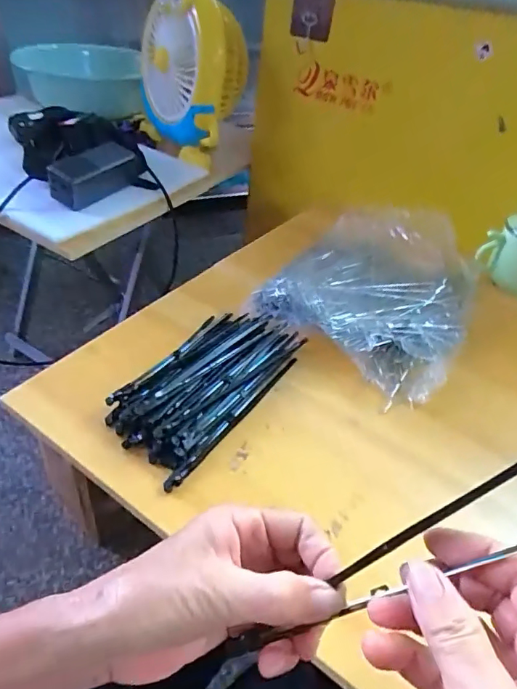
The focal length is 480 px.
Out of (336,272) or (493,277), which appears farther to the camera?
(493,277)

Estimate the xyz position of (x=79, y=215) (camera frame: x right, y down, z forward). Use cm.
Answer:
(-25.0, -18.1, 66.2)

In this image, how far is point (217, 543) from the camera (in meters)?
0.247

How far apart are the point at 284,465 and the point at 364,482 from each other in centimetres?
6.6

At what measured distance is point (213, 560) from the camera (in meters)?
0.235

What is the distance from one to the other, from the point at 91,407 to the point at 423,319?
0.348 metres

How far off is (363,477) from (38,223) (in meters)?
0.517

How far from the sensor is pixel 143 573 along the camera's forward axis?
0.235 m

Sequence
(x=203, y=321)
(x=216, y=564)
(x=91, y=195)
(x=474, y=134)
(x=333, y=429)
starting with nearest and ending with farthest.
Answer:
1. (x=216, y=564)
2. (x=333, y=429)
3. (x=203, y=321)
4. (x=91, y=195)
5. (x=474, y=134)

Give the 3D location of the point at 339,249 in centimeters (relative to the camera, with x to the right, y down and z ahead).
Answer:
(9.9, -11.6, 58.8)

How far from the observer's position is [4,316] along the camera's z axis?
47.84 inches

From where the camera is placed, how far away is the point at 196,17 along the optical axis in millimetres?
709

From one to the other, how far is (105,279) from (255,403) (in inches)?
40.05

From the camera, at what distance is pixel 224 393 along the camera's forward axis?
0.427 metres

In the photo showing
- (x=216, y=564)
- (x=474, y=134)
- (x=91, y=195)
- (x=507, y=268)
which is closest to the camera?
(x=216, y=564)

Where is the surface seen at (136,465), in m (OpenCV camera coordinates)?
(-0.097, 0.096, 0.386)

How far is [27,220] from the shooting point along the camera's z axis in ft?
2.070

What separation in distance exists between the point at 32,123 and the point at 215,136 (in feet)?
0.995

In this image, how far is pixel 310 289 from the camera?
515mm

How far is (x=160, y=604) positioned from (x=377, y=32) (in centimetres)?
69.0

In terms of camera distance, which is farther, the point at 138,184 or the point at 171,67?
the point at 171,67

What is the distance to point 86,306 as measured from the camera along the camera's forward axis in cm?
135.4

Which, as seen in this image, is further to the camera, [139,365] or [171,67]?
[171,67]
